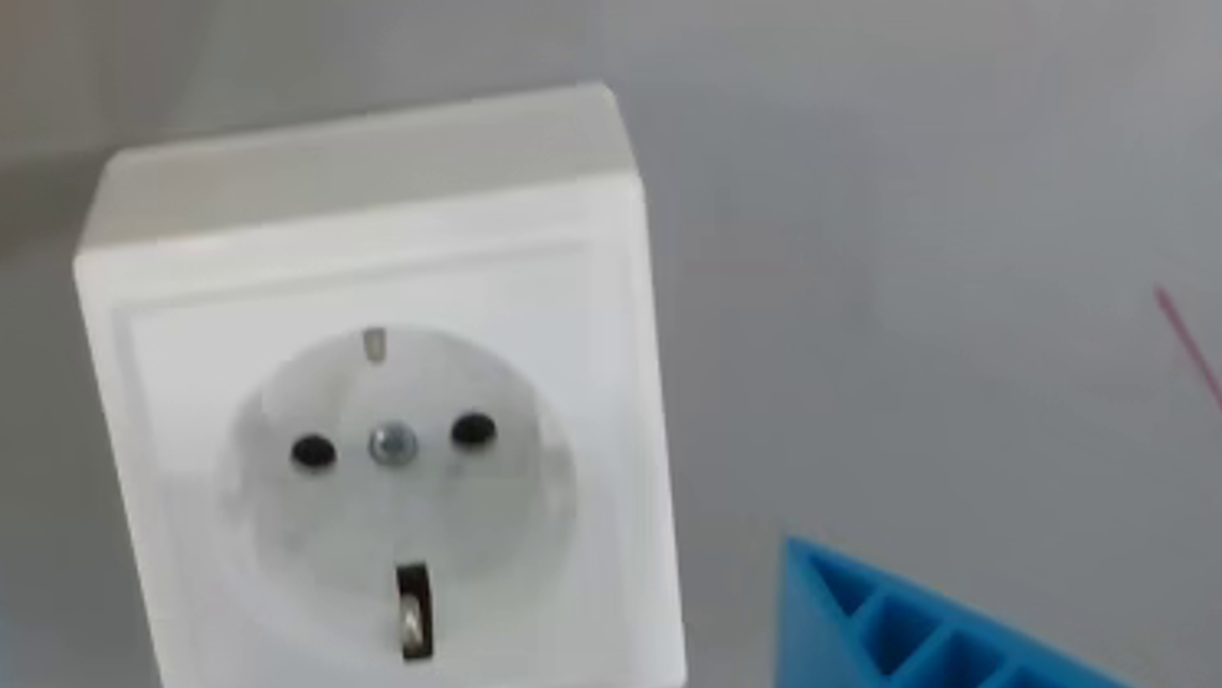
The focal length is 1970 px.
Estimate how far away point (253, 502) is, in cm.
22.8
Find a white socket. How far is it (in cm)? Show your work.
Position in the image: (378, 332)
Endpoints: (121, 461), (656, 384)
Apparent span = √((656 - 121)² + (461 - 384)²) = 541 px
Actual span ≈ 5.9 cm
Distance = focal length × actual span / apparent span = 1970 × 5.9 / 541 = 21.5 cm
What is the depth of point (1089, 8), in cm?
24.4
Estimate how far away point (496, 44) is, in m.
0.246
